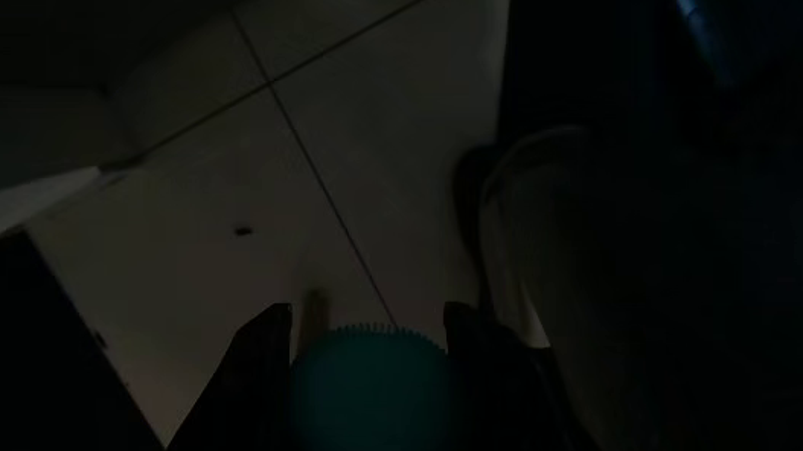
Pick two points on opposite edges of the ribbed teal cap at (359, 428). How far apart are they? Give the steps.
True size ~ 2.4 cm
Endpoints: (289, 426), (458, 432)
Apparent size = sqrt((458 - 289)**2 + (432 - 426)**2) = 169 px
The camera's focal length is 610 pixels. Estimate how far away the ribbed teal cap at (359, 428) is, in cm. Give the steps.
Depth = focal length * true size / apparent size = 610 * 2.4 / 169 = 8.7 cm
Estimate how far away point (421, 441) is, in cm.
8.3
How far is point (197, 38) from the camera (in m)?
0.562
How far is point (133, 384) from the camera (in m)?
0.657
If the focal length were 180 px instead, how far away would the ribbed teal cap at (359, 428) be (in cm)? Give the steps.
Depth = focal length * true size / apparent size = 180 * 2.4 / 169 = 2.6 cm
